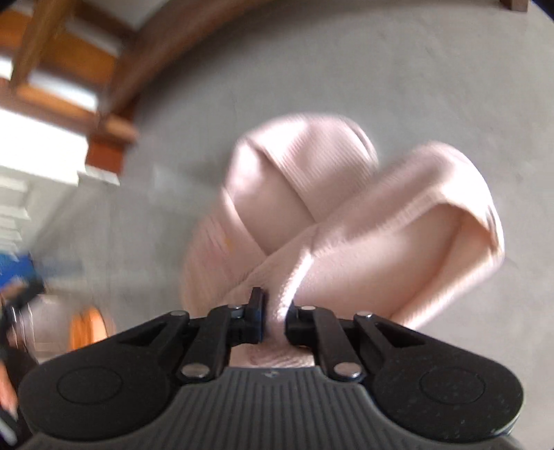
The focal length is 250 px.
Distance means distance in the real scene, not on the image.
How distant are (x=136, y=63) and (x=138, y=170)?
20.6cm

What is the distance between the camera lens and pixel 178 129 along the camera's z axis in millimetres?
388

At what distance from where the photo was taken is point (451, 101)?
187mm

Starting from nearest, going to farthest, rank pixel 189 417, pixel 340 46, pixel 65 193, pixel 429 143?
pixel 189 417 → pixel 429 143 → pixel 340 46 → pixel 65 193

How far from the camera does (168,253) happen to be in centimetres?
35.2

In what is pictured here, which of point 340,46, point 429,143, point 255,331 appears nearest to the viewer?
point 255,331

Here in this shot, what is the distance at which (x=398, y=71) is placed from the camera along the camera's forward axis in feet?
0.714

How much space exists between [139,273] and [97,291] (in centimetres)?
19.5

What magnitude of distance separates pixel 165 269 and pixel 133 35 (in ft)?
1.895

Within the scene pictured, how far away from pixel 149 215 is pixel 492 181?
0.453 m

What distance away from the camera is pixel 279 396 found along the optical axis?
1.95 inches

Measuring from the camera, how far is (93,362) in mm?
53

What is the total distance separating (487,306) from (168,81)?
61.9 cm

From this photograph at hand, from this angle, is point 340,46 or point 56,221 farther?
point 56,221

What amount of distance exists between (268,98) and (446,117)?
21.2cm

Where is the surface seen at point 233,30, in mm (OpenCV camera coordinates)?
(-73, -376, 370)

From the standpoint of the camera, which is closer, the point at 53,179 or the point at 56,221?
the point at 53,179

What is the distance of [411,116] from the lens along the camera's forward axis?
0.208 m

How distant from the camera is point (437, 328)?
0.574ft

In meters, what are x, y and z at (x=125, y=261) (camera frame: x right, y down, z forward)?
(-0.263, 0.047, 0.413)

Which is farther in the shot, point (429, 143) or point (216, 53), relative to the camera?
point (216, 53)

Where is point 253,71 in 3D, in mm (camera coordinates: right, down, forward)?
(-29, -234, 322)

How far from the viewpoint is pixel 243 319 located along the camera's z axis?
0.096 meters
